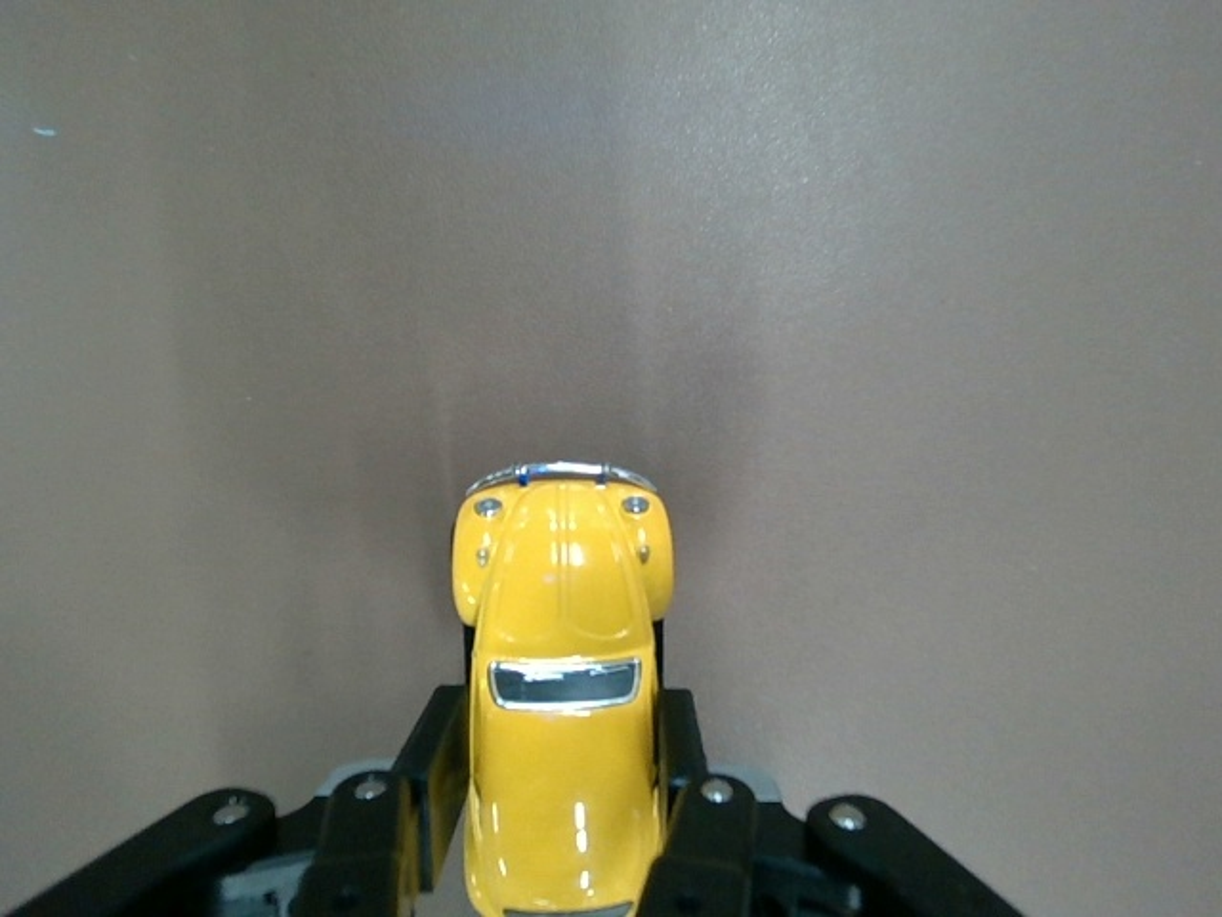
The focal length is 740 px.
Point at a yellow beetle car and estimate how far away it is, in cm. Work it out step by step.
Location: (562, 705)
Edges: (470, 689), (657, 689)
Size in pixels = 657 - 470 = 187 px
Physical size: about 3.6 cm
Depth = focal length * physical size / size in pixels = 740 * 3.6 / 187 = 14.2 cm
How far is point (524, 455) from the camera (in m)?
0.178
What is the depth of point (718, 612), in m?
0.181
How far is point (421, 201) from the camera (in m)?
0.173
